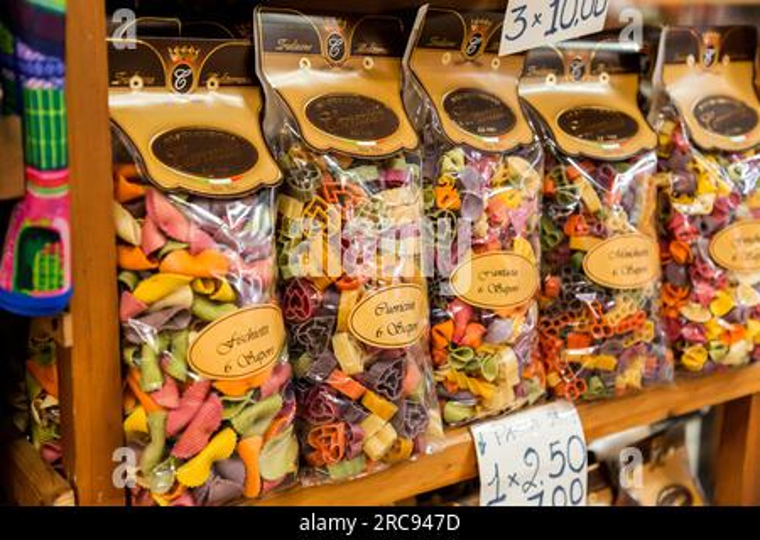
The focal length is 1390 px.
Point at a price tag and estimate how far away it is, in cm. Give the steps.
Location: (532, 458)
Edges: (478, 469), (585, 448)
Apparent size = √((585 − 478)² + (469 − 448)²) = 109 px
Physical size ≈ 7.4 cm
Depth = focal length × physical size / apparent size = 1390 × 7.4 / 109 = 94.4 cm
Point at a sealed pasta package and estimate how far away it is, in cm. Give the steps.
Location: (350, 240)
Edges: (326, 17), (370, 469)
Apparent size = √((370 − 326)² + (469 − 17)²) = 454 px
Physical size ≈ 27.5 cm
Depth = focal length × physical size / apparent size = 1390 × 27.5 / 454 = 84.2 cm
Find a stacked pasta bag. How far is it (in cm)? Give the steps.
Location: (200, 275)
Edges: (179, 39), (217, 502)
Apparent size = √((217 − 179)² + (502 − 39)²) = 465 px
Physical size ≈ 26.3 cm
Depth = focal length × physical size / apparent size = 1390 × 26.3 / 465 = 78.6 cm
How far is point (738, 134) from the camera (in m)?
0.99
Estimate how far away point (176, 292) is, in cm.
77.2
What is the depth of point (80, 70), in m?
0.74
